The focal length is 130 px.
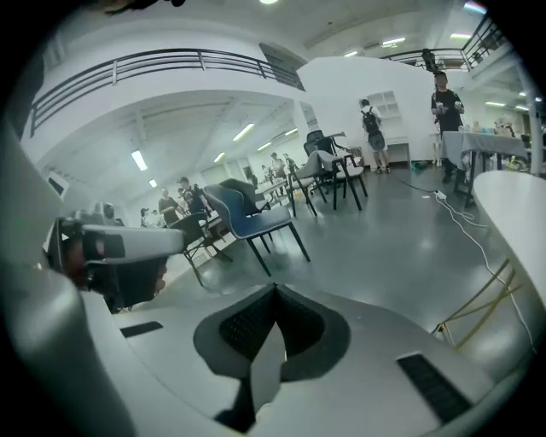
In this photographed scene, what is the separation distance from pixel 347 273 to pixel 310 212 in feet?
4.257

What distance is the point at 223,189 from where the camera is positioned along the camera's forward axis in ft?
3.648

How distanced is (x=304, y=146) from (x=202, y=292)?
276.1cm

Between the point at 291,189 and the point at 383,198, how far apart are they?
137.7cm

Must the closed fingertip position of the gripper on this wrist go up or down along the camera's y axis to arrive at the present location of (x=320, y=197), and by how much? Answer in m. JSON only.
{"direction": "up", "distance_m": 0.497}

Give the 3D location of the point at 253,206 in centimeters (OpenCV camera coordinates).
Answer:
(-22.0, -14.8, 137.1)

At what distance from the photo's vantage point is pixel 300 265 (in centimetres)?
108.8

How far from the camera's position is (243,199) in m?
1.267

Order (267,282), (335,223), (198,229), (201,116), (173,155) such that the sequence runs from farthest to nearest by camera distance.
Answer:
(173,155)
(201,116)
(335,223)
(198,229)
(267,282)

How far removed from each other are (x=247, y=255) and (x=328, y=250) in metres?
0.928

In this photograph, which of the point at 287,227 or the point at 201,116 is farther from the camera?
the point at 201,116

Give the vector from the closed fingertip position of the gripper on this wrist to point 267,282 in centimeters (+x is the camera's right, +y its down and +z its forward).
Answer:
(-5.1, 48.3, 93.7)

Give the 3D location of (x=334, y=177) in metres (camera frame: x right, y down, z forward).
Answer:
(0.768, -0.542, 1.501)

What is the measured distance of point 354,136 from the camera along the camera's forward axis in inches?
123.31

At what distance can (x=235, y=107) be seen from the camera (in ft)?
8.933

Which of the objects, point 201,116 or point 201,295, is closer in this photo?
point 201,295

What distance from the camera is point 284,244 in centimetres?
147.5

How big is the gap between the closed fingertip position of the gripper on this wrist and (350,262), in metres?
1.036

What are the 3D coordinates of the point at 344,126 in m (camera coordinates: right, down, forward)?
(2.163, -2.880, 3.182)

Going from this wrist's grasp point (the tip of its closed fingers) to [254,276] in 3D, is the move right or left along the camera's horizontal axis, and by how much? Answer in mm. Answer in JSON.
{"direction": "left", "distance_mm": 178}

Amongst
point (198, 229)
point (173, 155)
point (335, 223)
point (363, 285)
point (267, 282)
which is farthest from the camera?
point (173, 155)

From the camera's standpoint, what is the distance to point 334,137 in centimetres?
270.9

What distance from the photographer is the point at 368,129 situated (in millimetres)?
2249

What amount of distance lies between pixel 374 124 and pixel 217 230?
3980 mm

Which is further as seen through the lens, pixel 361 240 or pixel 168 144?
pixel 168 144

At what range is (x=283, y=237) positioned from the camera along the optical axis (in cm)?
162.3

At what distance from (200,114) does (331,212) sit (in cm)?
359.5
